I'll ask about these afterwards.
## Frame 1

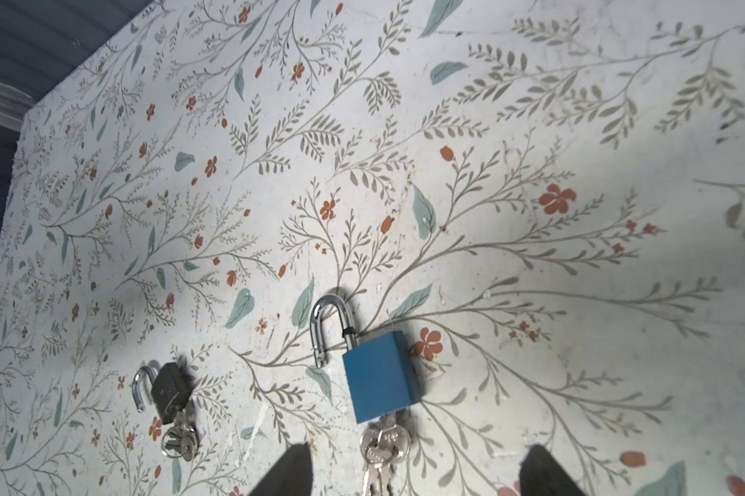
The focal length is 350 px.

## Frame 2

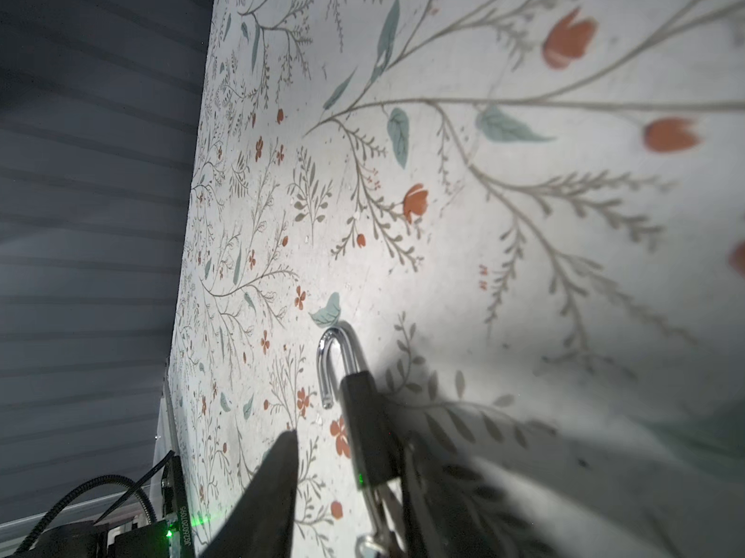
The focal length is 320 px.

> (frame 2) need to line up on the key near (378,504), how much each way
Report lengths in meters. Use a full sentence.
Pointing the fingers straight at the key near (378,504) calls for a shift of 0.011m to the right and 0.025m down.
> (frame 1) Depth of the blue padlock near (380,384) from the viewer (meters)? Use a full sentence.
Looking through the camera, the blue padlock near (380,384) is about 0.174m away.
